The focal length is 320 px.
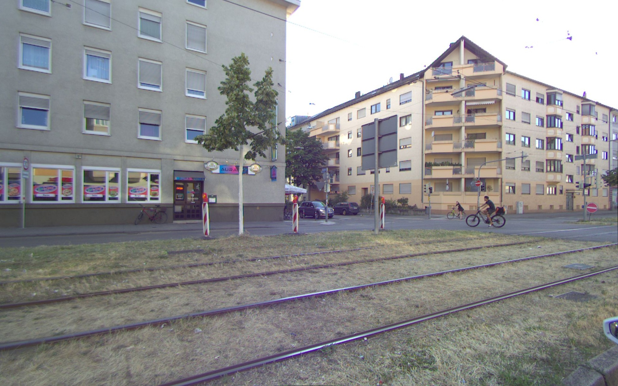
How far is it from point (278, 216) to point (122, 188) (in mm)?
9599

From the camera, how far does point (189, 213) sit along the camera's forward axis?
1945 cm

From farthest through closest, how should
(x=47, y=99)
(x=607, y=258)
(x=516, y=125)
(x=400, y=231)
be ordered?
(x=516, y=125) > (x=47, y=99) > (x=400, y=231) > (x=607, y=258)

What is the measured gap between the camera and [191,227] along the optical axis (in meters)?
15.7

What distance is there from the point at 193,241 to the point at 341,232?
16.9 ft

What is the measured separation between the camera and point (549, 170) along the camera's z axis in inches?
1602

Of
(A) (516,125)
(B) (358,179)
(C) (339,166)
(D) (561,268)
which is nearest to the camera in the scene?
(D) (561,268)

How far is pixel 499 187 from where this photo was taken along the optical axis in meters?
36.0

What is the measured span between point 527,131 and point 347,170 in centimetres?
2411

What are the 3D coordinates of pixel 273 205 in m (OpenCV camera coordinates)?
(-2.67, 0.68, 22.06)

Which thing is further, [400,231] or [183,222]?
[183,222]

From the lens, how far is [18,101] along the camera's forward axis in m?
15.1

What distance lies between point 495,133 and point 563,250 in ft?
104

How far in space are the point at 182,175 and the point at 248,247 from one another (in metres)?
11.7

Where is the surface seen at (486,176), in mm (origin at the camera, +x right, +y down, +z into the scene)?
(20133, -2064, 36472)

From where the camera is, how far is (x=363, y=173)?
4674 centimetres

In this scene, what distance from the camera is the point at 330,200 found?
47.6 metres

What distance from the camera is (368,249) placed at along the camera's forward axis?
27.7ft

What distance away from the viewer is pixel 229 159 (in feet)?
66.7

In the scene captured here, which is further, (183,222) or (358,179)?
(358,179)

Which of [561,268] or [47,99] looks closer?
[561,268]

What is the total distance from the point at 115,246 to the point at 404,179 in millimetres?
36361

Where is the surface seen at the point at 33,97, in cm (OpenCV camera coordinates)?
(-1348, -457, 1541)
